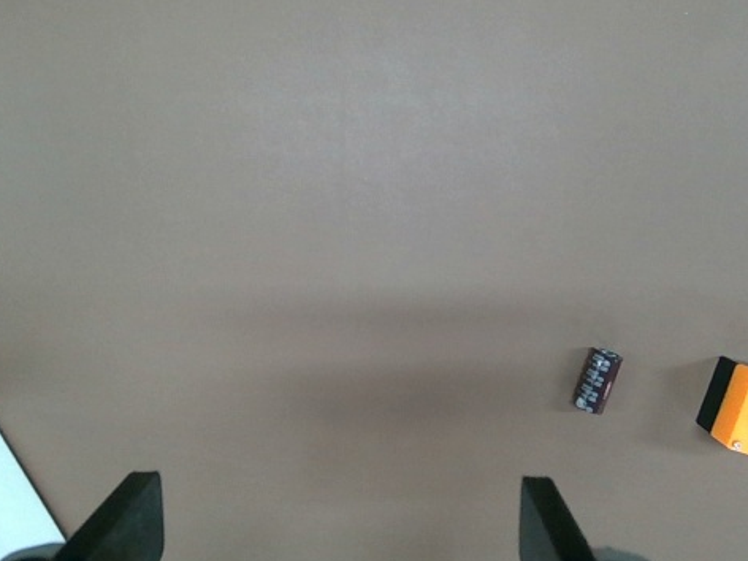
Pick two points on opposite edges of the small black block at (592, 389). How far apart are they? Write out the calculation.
True size ≈ 6.5 cm
Edges: (585, 411), (607, 350)
Size in the image = sqrt((607 - 585)^2 + (411 - 350)^2) = 65 px
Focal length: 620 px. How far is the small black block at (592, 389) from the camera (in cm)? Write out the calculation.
Depth = focal length * true size / size in the image = 620 * 6.5 / 65 = 62.0 cm
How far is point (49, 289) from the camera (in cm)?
62.8
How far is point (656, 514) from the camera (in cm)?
64.9
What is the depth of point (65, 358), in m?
0.637
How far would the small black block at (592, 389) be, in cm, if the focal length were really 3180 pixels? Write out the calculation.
Depth = focal length * true size / size in the image = 3180 * 6.5 / 65 = 318.0 cm
